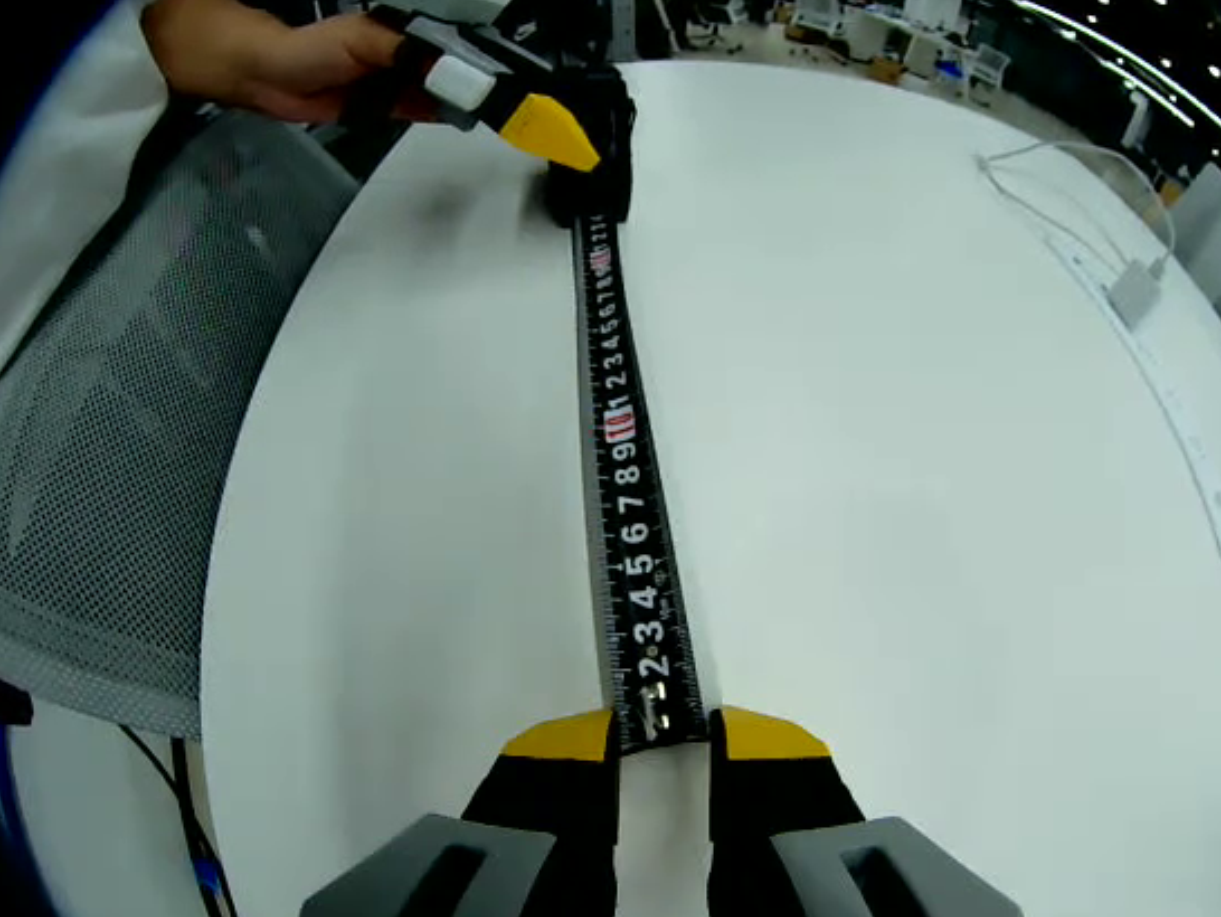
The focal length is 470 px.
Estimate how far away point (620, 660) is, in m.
0.122
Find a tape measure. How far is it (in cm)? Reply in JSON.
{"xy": [642, 622], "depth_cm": 12.8}
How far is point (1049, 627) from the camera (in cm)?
13.0
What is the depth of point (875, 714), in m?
0.122
